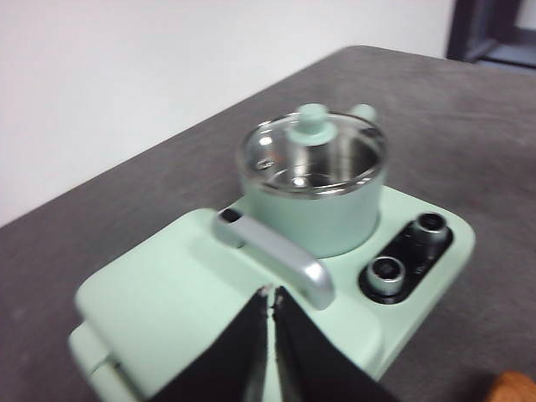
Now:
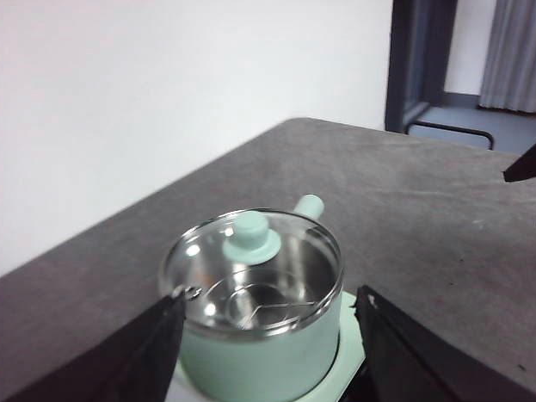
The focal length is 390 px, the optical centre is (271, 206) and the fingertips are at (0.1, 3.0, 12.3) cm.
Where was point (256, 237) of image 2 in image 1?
[317, 123]
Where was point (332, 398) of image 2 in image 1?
[372, 254]
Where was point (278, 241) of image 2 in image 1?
[334, 131]
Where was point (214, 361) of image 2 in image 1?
[281, 215]
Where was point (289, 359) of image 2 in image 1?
[337, 217]
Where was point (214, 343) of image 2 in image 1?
[282, 198]
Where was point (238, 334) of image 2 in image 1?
[300, 192]
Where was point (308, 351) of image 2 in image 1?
[352, 214]
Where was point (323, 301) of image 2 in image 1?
[366, 174]
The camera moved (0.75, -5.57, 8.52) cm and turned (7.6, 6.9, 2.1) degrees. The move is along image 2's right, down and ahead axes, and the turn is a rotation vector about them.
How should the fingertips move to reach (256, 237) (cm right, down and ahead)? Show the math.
In image 1: (317, 123)
Lens distortion: small
Corrected for the turn = (317, 123) rotated by (-7.6, -6.9, -2.1) degrees = (267, 176)
Disparity in y = 176 - 237 = -61 px
Pixels from centre = 176 - 206 = -30 px
Depth = (focal length · move down - pixels from centre · move ahead) / disparity = (390 · (-5.57) - (-30) · 8.52) / (-61) = (-2172.3 - (-255.6)) / (-61) = -1916.7 / (-61) = 31.4 cm
Right of the camera = (x - centre x) · depth / focal length = (256 - 271) · 31.4 / 390 = -1.2 cm
Down from the camera = (y - centre y) · depth / focal length = (237 - 206) · 31.4 / 390 = 2.5 cm
From the fingertips = (right, down, depth) - fingertips = (-1.2, 2.5, 31.4) - (0.1, 3.0, 12.3) = (-1.3, -0.5, 19.1) cm
Between the fingers? no
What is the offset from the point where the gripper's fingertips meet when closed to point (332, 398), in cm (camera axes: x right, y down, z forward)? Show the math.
In image 1: (372, 254)
Lens distortion: small
Corrected for the turn = (372, 254) rotated by (-7.6, -6.9, -2.1) degrees = (328, 303)
Disparity in y = 303 - 398 = -95 px
Pixels from centre = 303 - 206 = 97 px
Depth = (focal length · move down - pixels from centre · move ahead) / disparity = (390 · (-5.57) - 97 · 8.52) / (-95) = (-2172.3 - 826.44) / (-95) = -2998.74 / (-95) = 31.6 cm
Right of the camera ≈ 4.9 cm
Down from the camera ≈ 15.4 cm
From the fingertips = (right, down, depth) - fingertips = (4.9, 15.4, 31.6) - (0.1, 3.0, 12.3) = (4.8, 12.4, 19.3) cm
Between the fingers? no
